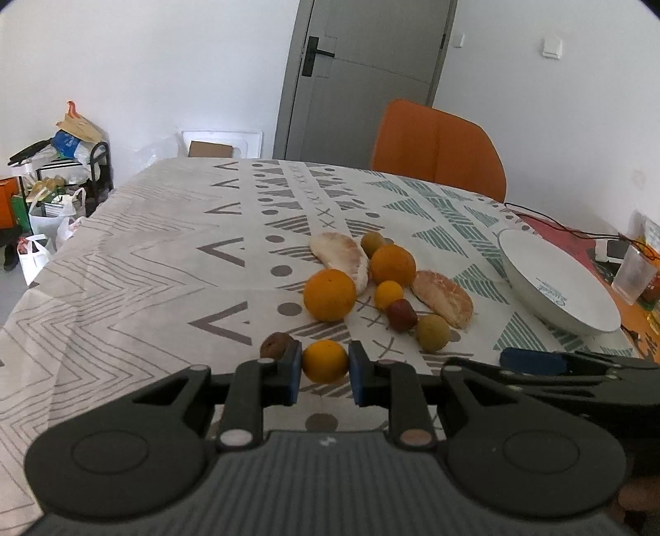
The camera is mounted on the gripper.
Q1. camera to the surface at <436, 301> distance pls
No need to be exact. Use a full sentence.
A1. Relative to the camera, the surface at <436, 301> sits at a depth of 26 cm.

Q2. Looking at this photo, is the surface at <550, 84> farther from the camera than the surface at <173, 226>?
A2. yes

Q3. How much distance lies between the surface at <311, 400> and the surface at <139, 57>, point to point? No need to be exact. Use a full sentence.
A3. The straight-line distance between the surface at <311, 400> and the surface at <139, 57> is 185 cm.

Q4. In this picture, how far from the camera is the surface at <312, 142>? No need to be exact. Use a full sentence.
A4. The camera sees the surface at <312, 142> at a depth of 164 cm.

Q5. Measure how far the surface at <312, 142> and the surface at <436, 301> are from each other. No need to be exact. Use a full sentence.
A5. A straight line from the surface at <312, 142> to the surface at <436, 301> would be 160 cm long.

Q6. Camera distance of the surface at <139, 57>? No need to be exact. Use a full sentence.
A6. The surface at <139, 57> is at a depth of 110 cm.

